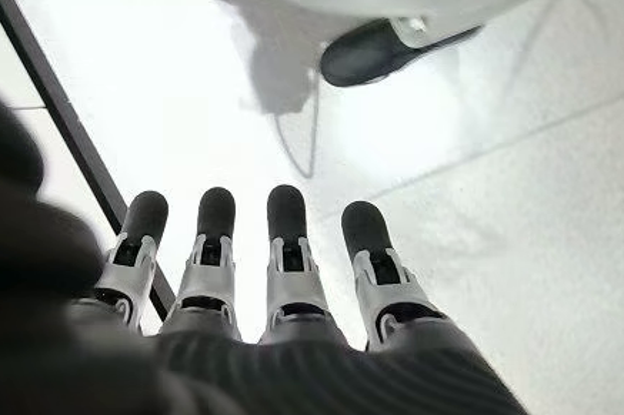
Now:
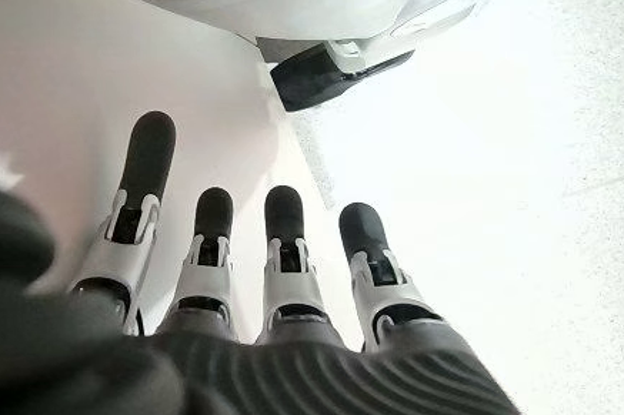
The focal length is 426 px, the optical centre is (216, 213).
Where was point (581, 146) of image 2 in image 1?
[334, 174]
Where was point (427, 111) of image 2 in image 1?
[220, 150]
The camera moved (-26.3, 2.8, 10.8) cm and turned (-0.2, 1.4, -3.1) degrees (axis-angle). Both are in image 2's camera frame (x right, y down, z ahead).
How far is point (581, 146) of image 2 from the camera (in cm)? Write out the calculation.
In image 1: (334, 174)
Lens distortion: small
Corrected for the turn = (334, 174) rotated by (0.2, -1.4, 3.1) degrees = (325, 179)
Disparity in x = 325 - 581 = -256 px
Pixels from centre = 325 - 216 = 109 px
Depth = (focal length * move right - pixels from centre * move ahead) / disparity = (426 * (-26.3) - 109 * 10.8) / (-256) = (-11203.8 - 1177.2) / (-256) = -12381 / (-256) = 48.4 cm
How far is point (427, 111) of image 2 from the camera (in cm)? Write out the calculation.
In image 1: (220, 150)
Lens distortion: small
Corrected for the turn = (220, 150) rotated by (0.2, -1.4, 3.1) degrees = (213, 149)
Disparity in x = 213 - 427 = -214 px
Pixels from centre = 213 - 216 = -3 px
Depth = (focal length * move right - pixels from centre * move ahead) / disparity = (426 * (-26.3) - (-3) * 10.8) / (-214) = (-11203.8 - (-32.4)) / (-214) = -11171.4 / (-214) = 52.2 cm
